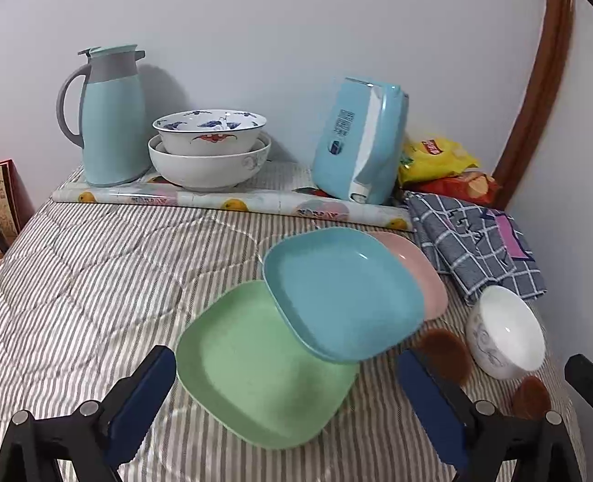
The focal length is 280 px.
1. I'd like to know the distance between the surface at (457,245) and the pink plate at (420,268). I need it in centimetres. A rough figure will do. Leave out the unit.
6
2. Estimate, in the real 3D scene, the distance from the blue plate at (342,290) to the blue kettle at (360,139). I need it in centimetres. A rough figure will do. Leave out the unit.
23
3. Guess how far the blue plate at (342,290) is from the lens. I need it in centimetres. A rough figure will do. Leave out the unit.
28
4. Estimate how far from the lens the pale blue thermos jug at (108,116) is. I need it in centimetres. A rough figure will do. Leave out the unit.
33
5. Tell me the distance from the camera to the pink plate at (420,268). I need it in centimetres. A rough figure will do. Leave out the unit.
35
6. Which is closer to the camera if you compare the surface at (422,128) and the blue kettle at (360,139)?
blue kettle at (360,139)
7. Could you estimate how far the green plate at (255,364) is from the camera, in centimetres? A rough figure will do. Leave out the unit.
23
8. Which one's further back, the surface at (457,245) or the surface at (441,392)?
surface at (457,245)
